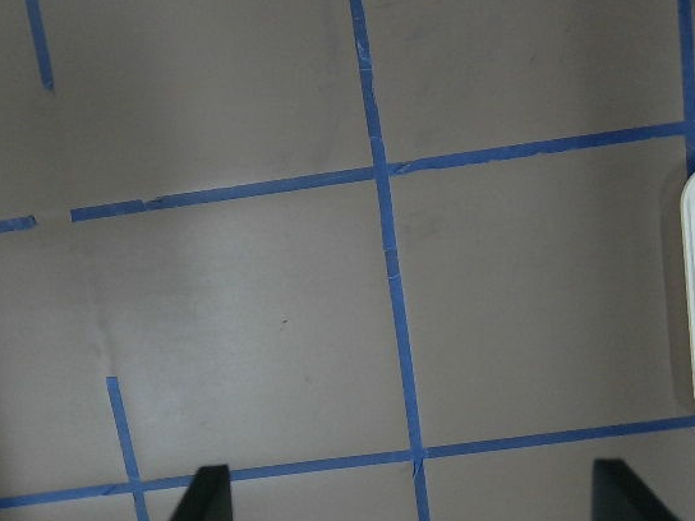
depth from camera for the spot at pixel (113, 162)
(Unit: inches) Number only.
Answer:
18.6
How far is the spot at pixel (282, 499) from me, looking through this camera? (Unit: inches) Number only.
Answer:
20.4
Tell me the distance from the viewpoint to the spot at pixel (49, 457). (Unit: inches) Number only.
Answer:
20.4
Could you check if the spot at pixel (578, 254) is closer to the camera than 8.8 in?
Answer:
nope
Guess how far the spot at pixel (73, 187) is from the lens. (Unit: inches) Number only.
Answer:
18.7
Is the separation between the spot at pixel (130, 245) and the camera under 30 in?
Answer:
yep
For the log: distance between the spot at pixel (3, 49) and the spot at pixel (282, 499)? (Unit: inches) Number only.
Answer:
16.9
